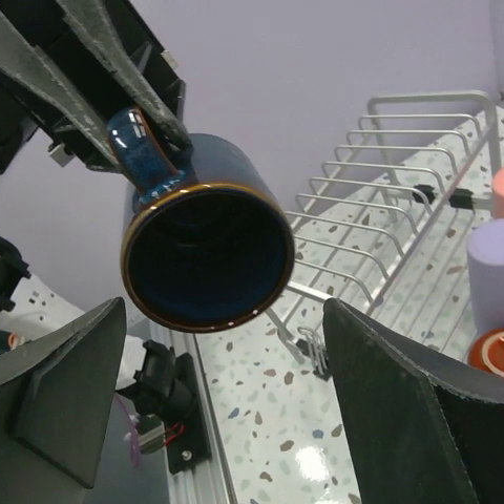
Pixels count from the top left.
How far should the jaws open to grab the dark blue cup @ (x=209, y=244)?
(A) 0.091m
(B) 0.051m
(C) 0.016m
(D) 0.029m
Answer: (B)
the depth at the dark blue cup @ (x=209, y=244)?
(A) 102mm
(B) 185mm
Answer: (B)
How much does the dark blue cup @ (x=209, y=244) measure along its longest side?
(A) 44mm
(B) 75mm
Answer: (B)
